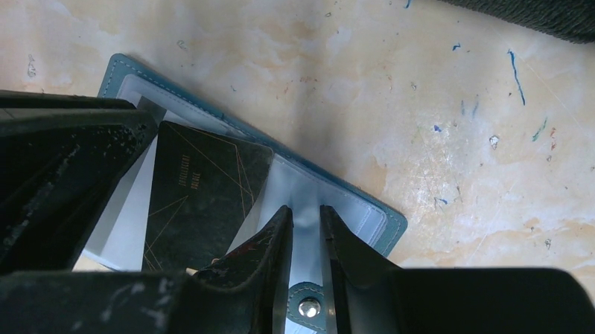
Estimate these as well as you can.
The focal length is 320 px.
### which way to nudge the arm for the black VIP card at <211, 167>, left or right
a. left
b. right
a. left

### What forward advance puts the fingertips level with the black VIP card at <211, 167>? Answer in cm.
1.4 centimetres.

